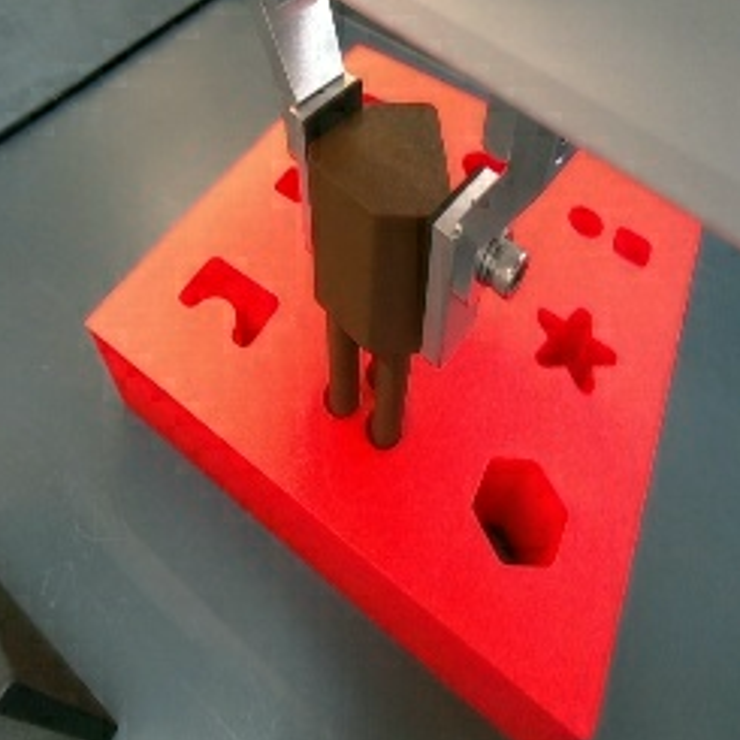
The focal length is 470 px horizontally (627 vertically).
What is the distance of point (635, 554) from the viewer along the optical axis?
22.4 centimetres

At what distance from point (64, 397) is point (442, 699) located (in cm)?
21.3

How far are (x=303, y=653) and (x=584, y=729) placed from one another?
106 mm

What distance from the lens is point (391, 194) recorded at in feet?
0.39

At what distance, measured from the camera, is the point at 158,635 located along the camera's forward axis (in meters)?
0.19

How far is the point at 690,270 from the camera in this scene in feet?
0.79

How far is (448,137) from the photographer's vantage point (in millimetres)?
278

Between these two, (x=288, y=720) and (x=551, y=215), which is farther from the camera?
(x=551, y=215)

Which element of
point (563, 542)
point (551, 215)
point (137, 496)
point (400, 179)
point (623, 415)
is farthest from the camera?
point (551, 215)

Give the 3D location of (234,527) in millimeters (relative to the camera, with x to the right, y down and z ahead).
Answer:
(-63, 54, 215)

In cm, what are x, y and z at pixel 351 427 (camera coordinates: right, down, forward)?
(-0.7, 1.7, 18.6)

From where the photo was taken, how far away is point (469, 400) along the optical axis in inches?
7.70

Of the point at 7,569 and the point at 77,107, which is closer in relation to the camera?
the point at 7,569

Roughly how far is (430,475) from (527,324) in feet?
0.25

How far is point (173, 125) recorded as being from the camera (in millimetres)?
342

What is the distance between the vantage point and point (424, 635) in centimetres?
17.4

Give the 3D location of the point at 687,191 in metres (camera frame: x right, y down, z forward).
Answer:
(0.042, -0.018, 0.063)

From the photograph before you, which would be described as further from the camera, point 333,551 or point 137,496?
point 137,496

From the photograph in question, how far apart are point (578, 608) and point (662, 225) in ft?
0.57

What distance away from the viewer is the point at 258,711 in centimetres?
18.3

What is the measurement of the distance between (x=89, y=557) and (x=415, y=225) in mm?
185

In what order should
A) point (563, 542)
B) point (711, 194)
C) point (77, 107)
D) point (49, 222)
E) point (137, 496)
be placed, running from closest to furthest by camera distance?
point (711, 194), point (563, 542), point (137, 496), point (49, 222), point (77, 107)

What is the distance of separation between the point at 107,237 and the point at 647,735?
341 millimetres
